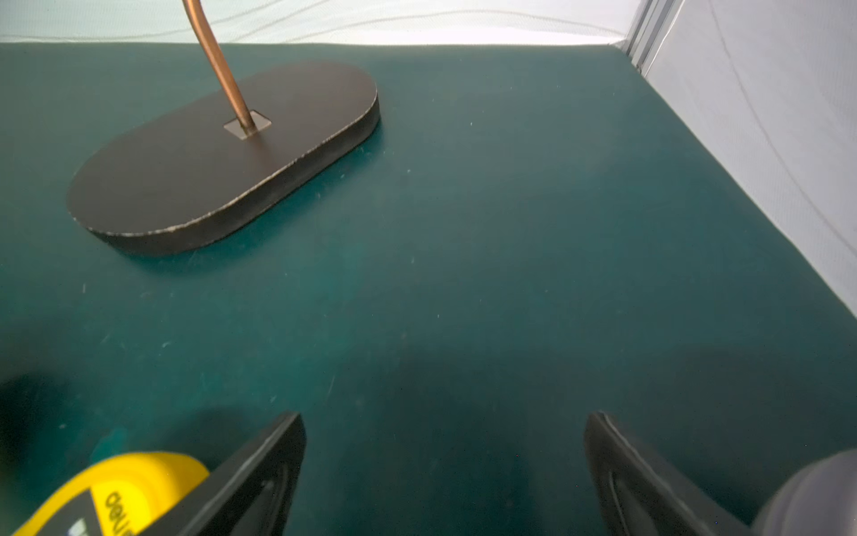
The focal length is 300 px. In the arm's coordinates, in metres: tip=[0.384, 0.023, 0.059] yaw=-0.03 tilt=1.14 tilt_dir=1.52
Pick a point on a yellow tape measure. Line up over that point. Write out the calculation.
Yellow tape measure: pixel (115, 496)
Going straight down, the gripper lands at: (432, 459)
Offset right in the image ≈ -0.106 m
Offset up in the image ≈ -0.015 m
Image right, in the arm's axes = (cos(yaw), sin(yaw)) = (cos(-0.03), sin(-0.03)) = (1.000, -0.030)
Image up, in the arm's axes = (-sin(yaw), cos(yaw)) = (0.030, 1.000)
Move = offset right · image right + offset up · image up = -0.106 · (1.000, -0.030) + (-0.015) · (0.030, 1.000) = (-0.106, -0.012) m
Target = tip + move = (0.384, 0.023) + (-0.106, -0.012) = (0.278, 0.011) m
Length of the move = √((-0.106)² + (-0.012)²) = 0.107 m
Already lined up (within 0.02 m)? 0.107 ≥ 0.02, so no
